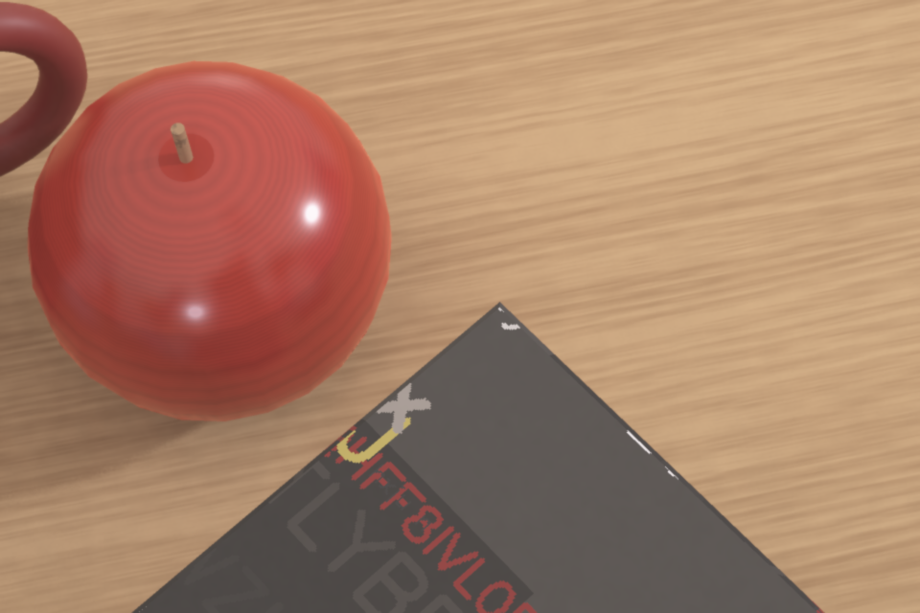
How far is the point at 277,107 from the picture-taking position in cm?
35.3

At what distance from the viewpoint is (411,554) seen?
0.643 feet

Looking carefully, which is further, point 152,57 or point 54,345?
point 152,57

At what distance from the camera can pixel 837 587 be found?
37.3 centimetres

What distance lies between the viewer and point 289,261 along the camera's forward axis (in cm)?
34.2

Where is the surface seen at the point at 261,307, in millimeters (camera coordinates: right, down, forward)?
(-37, 0, 342)

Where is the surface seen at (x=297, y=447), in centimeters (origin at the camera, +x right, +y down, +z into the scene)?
(-3.4, 3.0, 38.8)

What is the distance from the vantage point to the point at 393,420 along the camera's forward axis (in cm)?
20.3

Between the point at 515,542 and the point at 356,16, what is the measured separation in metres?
0.258

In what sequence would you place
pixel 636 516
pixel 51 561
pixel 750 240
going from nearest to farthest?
pixel 636 516, pixel 51 561, pixel 750 240

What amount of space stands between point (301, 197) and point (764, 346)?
0.112m

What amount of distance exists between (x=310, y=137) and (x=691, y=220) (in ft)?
0.327

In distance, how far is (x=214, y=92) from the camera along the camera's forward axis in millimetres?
352

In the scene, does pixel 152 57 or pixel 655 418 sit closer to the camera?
pixel 655 418

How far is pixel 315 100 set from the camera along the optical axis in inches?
14.38

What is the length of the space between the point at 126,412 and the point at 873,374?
159 mm

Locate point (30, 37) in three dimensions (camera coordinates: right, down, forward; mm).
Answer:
(-85, -53, 365)

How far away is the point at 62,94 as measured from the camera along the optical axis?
38.5 centimetres

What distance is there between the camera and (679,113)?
1.384 ft

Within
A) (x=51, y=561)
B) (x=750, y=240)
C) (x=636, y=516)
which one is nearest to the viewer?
(x=636, y=516)

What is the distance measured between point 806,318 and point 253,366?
0.409 ft

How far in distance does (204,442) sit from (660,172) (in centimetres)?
11.8
